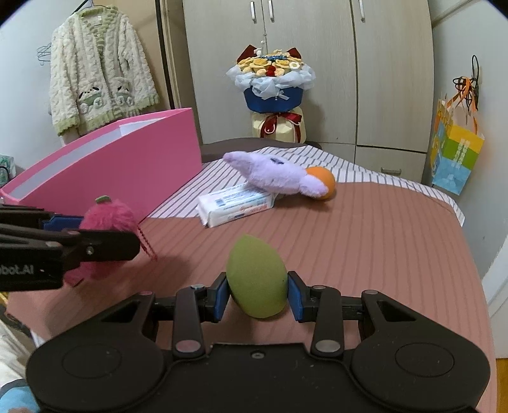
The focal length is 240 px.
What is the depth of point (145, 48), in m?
0.906
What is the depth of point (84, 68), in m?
0.657
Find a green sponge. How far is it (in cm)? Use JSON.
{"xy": [257, 280], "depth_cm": 12.8}
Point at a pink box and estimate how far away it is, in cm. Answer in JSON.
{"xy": [126, 165], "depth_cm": 24.3}
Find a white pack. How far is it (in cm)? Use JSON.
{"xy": [234, 203], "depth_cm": 25.7}
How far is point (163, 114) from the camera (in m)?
0.358
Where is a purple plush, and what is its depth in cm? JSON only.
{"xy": [276, 173], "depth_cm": 24.4}
